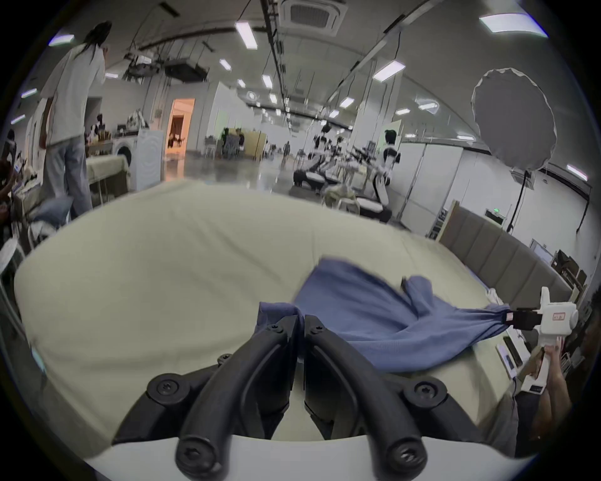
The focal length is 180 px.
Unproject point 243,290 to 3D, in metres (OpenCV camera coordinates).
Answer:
(-0.103, 0.088, 0.300)

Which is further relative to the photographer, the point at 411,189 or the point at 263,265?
the point at 411,189

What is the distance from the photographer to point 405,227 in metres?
3.175

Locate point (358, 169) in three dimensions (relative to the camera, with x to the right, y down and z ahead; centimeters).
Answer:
(130.1, -162.9, 367.7)

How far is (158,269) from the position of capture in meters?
0.268

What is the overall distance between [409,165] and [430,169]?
0.747 m

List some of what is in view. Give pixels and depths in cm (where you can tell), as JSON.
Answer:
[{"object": "person", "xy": [69, 124]}, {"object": "shirt", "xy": [373, 312], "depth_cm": 31.9}]

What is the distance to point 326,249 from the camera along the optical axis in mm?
520

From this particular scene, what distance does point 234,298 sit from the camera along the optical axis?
0.907 feet

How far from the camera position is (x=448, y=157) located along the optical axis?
2101mm

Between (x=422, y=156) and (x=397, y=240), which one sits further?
(x=422, y=156)

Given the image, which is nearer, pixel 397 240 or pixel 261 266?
pixel 261 266

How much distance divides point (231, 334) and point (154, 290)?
157 mm

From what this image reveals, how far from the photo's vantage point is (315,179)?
3696mm

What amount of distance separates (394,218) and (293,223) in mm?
3630

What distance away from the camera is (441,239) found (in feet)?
3.748

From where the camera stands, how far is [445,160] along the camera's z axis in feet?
7.134

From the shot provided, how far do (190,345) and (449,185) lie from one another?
130.48 inches
